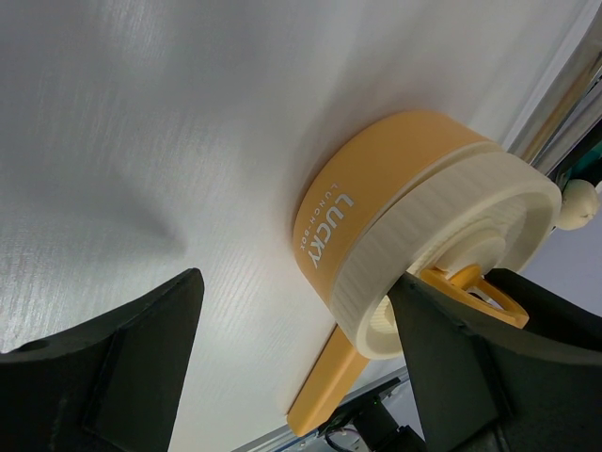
Does the spot at pixel (48, 353) sit beyond the 5 inches mark from the camera?
Answer: no
Does the spot at pixel (539, 240) sit beyond the 4 inches mark from the camera?
Answer: yes
Does the spot at pixel (144, 165) sit beyond the 10 inches mark from the camera?
Answer: no
Does the spot at pixel (389, 373) sit beyond the 11 inches mark from the camera?
Answer: yes
Does the spot at pixel (348, 286) sit beyond the 9.1 inches mark from the camera?
Answer: no
Does the spot at pixel (225, 394) sit beyond the 5 inches mark from the camera?
Answer: yes
